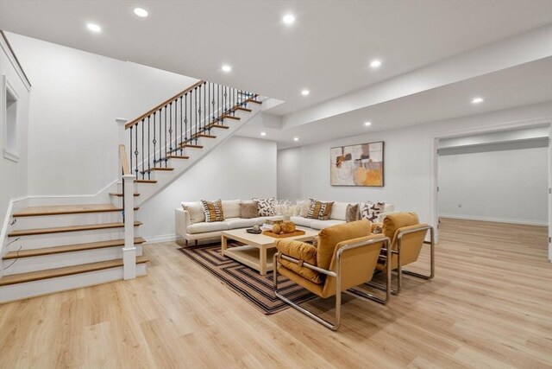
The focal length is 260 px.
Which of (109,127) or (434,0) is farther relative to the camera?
(109,127)

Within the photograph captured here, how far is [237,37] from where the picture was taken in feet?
9.29

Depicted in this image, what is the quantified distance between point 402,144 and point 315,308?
4.70m

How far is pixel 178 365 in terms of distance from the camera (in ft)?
5.87

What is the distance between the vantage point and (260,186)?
24.3ft

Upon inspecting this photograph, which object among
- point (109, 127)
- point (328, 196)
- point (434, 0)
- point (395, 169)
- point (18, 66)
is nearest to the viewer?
point (434, 0)

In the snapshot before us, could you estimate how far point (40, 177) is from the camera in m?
4.41

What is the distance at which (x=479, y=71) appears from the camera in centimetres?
304

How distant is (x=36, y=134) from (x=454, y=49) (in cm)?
643

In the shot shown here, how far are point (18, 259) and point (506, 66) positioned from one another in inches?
234

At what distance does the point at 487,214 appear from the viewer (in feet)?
27.9

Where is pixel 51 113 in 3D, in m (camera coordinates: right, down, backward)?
(-3.96, -1.25, -4.50)

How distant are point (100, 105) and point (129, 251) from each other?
3.24 metres

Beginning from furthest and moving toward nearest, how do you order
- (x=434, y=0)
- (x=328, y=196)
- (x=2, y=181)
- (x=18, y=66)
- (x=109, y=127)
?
(x=328, y=196), (x=109, y=127), (x=18, y=66), (x=2, y=181), (x=434, y=0)

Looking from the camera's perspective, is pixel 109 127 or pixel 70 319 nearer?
pixel 70 319

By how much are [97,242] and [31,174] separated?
2.09m

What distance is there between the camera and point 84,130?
4.80 meters

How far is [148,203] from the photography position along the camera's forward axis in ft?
17.8

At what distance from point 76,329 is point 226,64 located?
3324mm

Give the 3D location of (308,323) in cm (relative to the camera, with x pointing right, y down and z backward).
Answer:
(29, 127, -233)

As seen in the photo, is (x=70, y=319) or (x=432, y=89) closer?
(x=70, y=319)

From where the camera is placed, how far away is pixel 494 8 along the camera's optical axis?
2.33 metres

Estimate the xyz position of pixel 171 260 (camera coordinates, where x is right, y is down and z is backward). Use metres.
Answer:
(-1.73, 1.25, -4.21)
